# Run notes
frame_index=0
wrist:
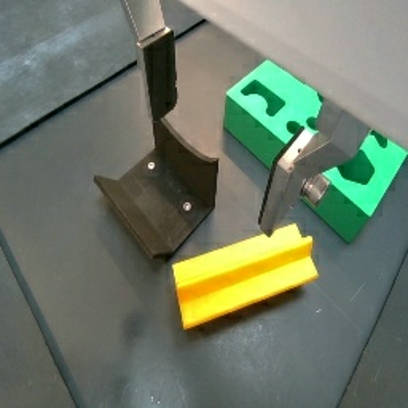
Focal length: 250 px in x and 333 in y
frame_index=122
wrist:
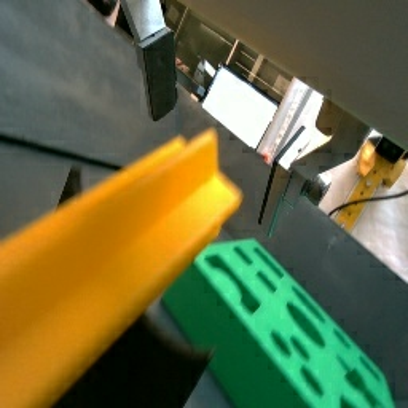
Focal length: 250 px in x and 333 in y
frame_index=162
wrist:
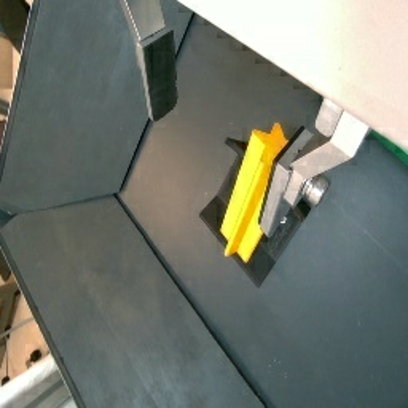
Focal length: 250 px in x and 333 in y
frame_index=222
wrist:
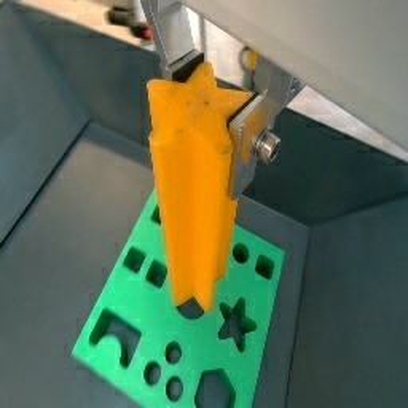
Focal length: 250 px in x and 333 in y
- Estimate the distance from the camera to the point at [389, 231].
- 36.3 centimeters.
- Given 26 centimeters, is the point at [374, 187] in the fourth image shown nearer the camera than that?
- No.
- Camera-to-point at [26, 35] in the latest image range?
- 48.1 centimeters.
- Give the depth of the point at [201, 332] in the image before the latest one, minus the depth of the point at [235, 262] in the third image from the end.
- 12.8 centimeters.
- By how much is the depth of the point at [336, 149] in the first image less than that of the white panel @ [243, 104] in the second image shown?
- 213.1 centimeters.
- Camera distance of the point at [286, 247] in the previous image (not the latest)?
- 36.4 centimeters.
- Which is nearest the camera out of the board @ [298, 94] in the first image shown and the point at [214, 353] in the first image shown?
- The point at [214, 353] in the first image shown.
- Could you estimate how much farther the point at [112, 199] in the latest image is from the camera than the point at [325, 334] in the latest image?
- 11.6 centimeters.
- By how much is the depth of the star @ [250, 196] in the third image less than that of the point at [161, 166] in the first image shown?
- 9.9 centimeters.
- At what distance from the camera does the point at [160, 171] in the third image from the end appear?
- 11.5 centimeters.
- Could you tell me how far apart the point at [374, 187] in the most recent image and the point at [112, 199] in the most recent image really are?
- 45.0 centimeters.
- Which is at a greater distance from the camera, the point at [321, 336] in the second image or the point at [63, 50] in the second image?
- The point at [63, 50] in the second image.
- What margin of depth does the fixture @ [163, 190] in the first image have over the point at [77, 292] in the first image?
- 5.9 centimeters.
